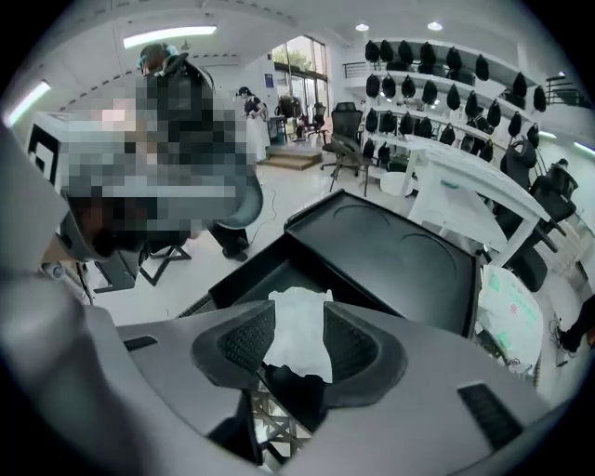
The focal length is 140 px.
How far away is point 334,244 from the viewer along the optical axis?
0.567 feet

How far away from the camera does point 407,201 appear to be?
1493 millimetres

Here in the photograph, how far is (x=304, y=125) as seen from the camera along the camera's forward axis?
4.193 metres

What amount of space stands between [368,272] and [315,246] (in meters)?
0.069

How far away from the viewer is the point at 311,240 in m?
0.183

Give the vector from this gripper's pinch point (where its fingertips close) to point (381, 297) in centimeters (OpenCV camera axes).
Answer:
(8.6, 0.8, 1.3)

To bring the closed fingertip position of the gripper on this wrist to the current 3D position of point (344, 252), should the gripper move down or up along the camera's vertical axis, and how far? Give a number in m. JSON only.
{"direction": "up", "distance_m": 0.031}

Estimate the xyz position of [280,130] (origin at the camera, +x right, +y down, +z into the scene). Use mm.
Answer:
(-638, -3365, 4002)

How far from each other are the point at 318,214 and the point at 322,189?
5.794ft

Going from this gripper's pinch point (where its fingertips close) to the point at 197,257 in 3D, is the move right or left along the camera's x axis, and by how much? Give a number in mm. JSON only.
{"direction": "left", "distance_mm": 968}

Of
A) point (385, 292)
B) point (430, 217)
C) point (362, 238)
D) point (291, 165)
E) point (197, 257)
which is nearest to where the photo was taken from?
point (385, 292)

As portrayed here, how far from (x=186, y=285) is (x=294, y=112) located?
5208mm

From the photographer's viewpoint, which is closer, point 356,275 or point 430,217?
point 356,275

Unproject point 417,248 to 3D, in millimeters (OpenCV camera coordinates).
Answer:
(150, 19, 149)

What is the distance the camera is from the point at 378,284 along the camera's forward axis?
0.129 m

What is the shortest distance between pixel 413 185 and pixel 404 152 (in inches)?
22.34

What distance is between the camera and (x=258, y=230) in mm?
1420

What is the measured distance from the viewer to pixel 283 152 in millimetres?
2893

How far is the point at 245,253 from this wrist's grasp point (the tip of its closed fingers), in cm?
121.4

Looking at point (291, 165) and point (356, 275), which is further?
point (291, 165)

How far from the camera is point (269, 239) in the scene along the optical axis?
1314mm

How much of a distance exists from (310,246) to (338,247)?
0.036 metres

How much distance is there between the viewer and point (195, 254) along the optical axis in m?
1.205

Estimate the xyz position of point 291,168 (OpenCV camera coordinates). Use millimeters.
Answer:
(-159, -1229, 2530)

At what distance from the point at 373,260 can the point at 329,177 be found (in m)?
2.220

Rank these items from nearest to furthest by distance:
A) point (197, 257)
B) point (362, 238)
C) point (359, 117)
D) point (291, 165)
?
point (362, 238) < point (197, 257) < point (359, 117) < point (291, 165)

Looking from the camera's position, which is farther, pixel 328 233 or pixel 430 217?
pixel 430 217
